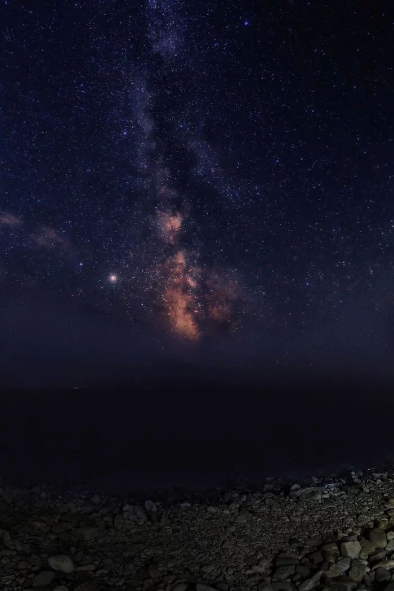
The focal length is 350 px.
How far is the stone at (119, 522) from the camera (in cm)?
752.1
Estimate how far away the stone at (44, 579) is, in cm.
520.3
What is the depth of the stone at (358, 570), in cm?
519.9
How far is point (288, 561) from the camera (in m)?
5.721
